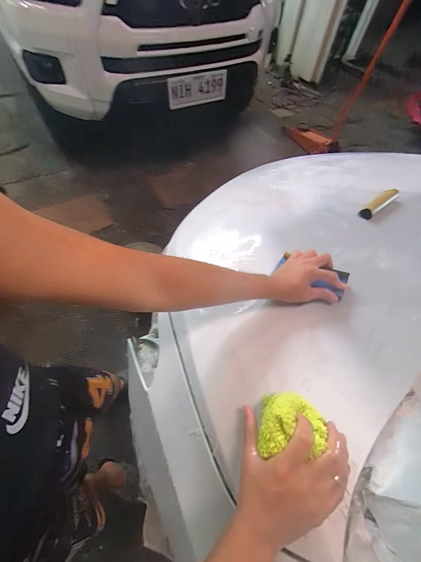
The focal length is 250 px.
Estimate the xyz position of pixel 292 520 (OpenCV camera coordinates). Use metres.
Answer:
(0.093, 0.271, 0.278)

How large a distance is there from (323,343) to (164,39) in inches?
60.49

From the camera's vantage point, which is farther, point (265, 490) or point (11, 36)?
point (11, 36)

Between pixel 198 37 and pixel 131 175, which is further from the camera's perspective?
pixel 131 175

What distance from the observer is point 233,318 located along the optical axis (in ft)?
1.640

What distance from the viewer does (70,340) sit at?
1333 mm

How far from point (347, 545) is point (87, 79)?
192.5cm

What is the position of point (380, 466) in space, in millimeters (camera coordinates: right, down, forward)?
(233, 255, 337)

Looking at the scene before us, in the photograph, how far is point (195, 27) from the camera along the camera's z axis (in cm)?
117.0

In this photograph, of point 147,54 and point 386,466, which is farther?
point 147,54

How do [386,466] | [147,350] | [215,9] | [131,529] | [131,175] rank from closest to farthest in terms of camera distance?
1. [386,466]
2. [147,350]
3. [131,529]
4. [215,9]
5. [131,175]

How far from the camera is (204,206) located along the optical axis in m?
0.832

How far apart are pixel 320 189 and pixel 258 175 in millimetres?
253

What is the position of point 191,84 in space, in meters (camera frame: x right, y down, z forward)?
(-0.107, -1.101, 1.373)

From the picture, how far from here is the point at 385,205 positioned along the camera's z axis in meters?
0.641

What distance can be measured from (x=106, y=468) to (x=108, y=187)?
1825mm

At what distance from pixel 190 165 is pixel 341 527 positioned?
7.494 ft

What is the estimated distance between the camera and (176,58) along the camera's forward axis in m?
1.276

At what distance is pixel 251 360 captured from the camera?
44.4 centimetres

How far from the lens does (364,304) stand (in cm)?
47.9

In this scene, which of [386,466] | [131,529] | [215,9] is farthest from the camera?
[215,9]

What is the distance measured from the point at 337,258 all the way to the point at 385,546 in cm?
46.3

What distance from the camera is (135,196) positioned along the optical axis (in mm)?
1916
